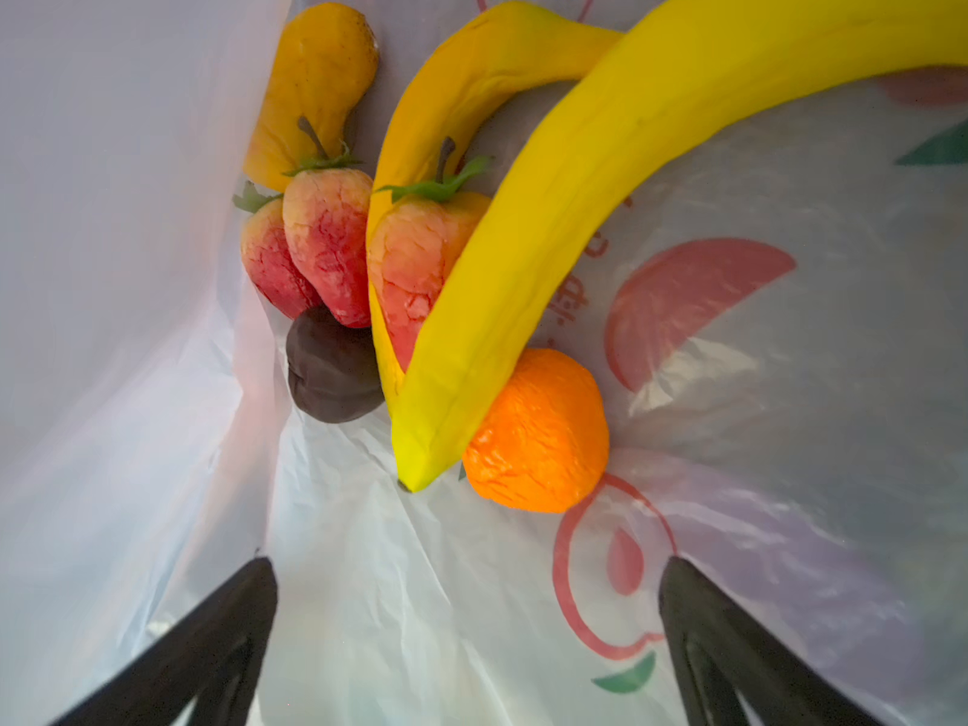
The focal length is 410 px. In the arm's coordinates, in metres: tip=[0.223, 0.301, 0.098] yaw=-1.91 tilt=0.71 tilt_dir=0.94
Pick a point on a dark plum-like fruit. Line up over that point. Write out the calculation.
Dark plum-like fruit: pixel (332, 370)
Where the gripper would land: (567, 482)
Gap right in the image ~ -0.117 m
Gap up in the image ~ 0.014 m
Image right, in the arm's axes = (cos(yaw), sin(yaw)) = (cos(-1.91), sin(-1.91)) = (-0.333, -0.943)
Image up, in the arm's axes = (-sin(yaw), cos(yaw)) = (0.943, -0.333)
Move = gap right * image right + gap up * image up = -0.117 * (-0.333, -0.943) + 0.014 * (0.943, -0.333) = (0.052, 0.106) m
New position = tip + move = (0.223, 0.301) + (0.052, 0.106) = (0.275, 0.407) m
Distance to move = sqrt(0.052**2 + 0.106**2) = 0.118 m
Already lined up (within 0.02 m)? 0.118 >= 0.02, so no
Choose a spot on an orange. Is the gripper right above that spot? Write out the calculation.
Orange: pixel (538, 433)
Where the gripper would land: (567, 482)
Gap right in the image ~ -0.009 m
Gap up in the image ~ 0.015 m
Image right, in the arm's axes = (cos(yaw), sin(yaw)) = (cos(-1.91), sin(-1.91)) = (-0.333, -0.943)
Image up, in the arm's axes = (-sin(yaw), cos(yaw)) = (0.943, -0.333)
Move = gap right * image right + gap up * image up = -0.009 * (-0.333, -0.943) + 0.015 * (0.943, -0.333) = (0.017, 0.003) m
New position = tip + move = (0.223, 0.301) + (0.017, 0.003) = (0.240, 0.304) m
Distance to move = sqrt(0.017**2 + 0.003**2) = 0.017 m
Lined up (within 0.02 m)? 0.017 < 0.02, so yes
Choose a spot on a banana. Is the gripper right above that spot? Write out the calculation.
Banana: pixel (570, 220)
Where the gripper would land: (567, 482)
Gap right in the image ~ -0.002 m
Gap up in the image ~ 0.078 m
Image right, in the arm's axes = (cos(yaw), sin(yaw)) = (cos(-1.91), sin(-1.91)) = (-0.333, -0.943)
Image up, in the arm's axes = (-sin(yaw), cos(yaw)) = (0.943, -0.333)
Move = gap right * image right + gap up * image up = -0.002 * (-0.333, -0.943) + 0.078 * (0.943, -0.333) = (0.074, -0.024) m
New position = tip + move = (0.223, 0.301) + (0.074, -0.024) = (0.297, 0.277) m
Distance to move = sqrt(0.074**2 + (-0.024)**2) = 0.078 m
Lined up (within 0.02 m)? 0.078 >= 0.02, so no
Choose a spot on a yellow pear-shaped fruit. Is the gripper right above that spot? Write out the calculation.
Yellow pear-shaped fruit: pixel (312, 82)
Where the gripper would land: (567, 482)
Gap right in the image ~ -0.129 m
Gap up in the image ~ 0.132 m
Image right, in the arm's axes = (cos(yaw), sin(yaw)) = (cos(-1.91), sin(-1.91)) = (-0.333, -0.943)
Image up, in the arm's axes = (-sin(yaw), cos(yaw)) = (0.943, -0.333)
Move = gap right * image right + gap up * image up = -0.129 * (-0.333, -0.943) + 0.132 * (0.943, -0.333) = (0.167, 0.078) m
New position = tip + move = (0.223, 0.301) + (0.167, 0.078) = (0.390, 0.379) m
Distance to move = sqrt(0.167**2 + 0.078**2) = 0.184 m
Lined up (within 0.02 m)? 0.184 >= 0.02, so no
